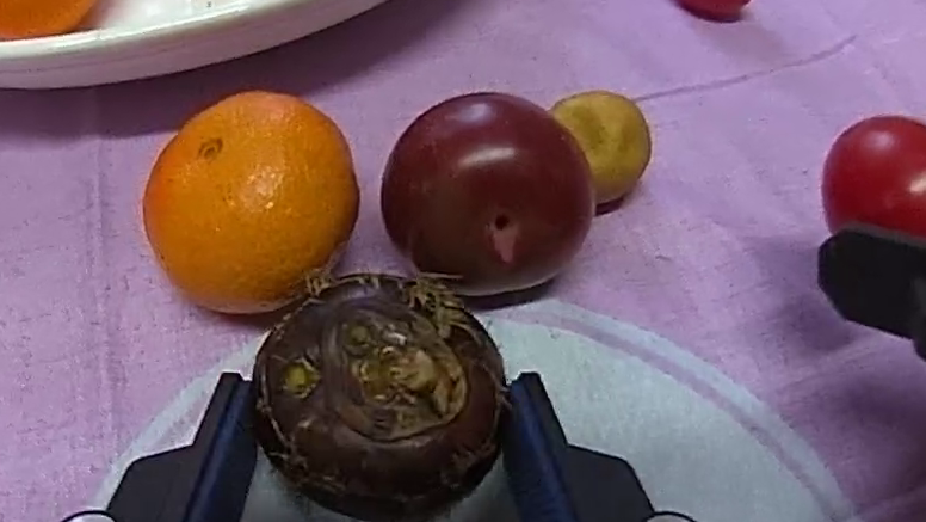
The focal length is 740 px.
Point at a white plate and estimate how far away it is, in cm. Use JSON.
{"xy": [165, 29], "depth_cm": 14.8}
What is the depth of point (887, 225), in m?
0.103
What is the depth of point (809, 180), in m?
0.171
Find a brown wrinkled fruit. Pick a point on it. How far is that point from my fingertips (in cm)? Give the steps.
Where the fingertips would meet: pixel (375, 407), depth ≈ 13.1 cm
Brown wrinkled fruit: pixel (377, 385), depth ≈ 10.7 cm
Forward = object depth − fingertip depth = 10.7 − 13.1 = -2.4 cm
Right of the fingertips ≈ 0.0 cm
Down from the fingertips ≈ -1.0 cm
Straight-line distance = √(forward² + right² + down²) = √((-2.4)² + 0.0² + (-1.0)²) = 2.6 cm
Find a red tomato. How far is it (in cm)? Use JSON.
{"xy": [895, 174], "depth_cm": 10.2}
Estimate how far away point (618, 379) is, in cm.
13.7
